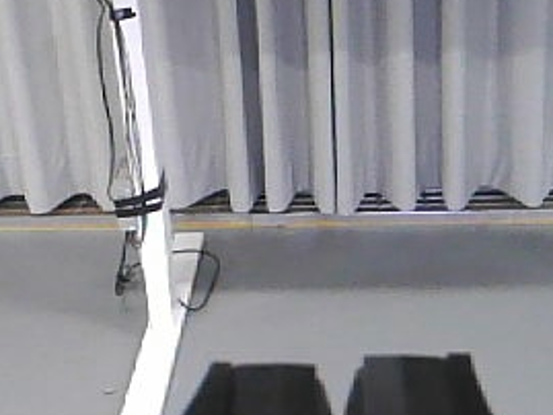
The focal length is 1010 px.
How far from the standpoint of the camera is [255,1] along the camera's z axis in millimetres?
2006

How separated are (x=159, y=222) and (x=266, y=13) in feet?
1.73

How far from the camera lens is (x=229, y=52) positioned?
204.3 cm

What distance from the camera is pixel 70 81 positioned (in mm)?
2167

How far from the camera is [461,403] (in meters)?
0.11

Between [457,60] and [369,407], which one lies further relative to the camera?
[457,60]

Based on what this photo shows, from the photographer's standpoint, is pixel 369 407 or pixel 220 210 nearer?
pixel 369 407

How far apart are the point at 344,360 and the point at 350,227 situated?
49.9 centimetres

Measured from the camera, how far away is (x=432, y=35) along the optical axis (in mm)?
2036

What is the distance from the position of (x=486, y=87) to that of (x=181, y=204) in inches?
27.79

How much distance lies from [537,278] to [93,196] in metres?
0.99

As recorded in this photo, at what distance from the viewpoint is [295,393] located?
11.3 centimetres

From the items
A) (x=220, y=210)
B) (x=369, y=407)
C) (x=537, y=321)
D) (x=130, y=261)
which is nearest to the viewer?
(x=369, y=407)

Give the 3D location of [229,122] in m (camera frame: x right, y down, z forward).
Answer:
(-0.098, -0.177, 2.117)

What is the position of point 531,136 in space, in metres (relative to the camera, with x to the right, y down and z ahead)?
(0.534, -0.148, 2.100)

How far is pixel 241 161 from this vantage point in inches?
84.72

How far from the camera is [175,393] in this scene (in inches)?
66.43

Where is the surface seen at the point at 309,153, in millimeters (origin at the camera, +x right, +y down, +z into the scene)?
(70, -116, 2159)

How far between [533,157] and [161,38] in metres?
0.81

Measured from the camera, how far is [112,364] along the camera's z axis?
1.76 m

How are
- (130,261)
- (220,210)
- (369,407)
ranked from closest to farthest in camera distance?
(369,407) → (130,261) → (220,210)

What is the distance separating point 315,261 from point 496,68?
1.798 feet
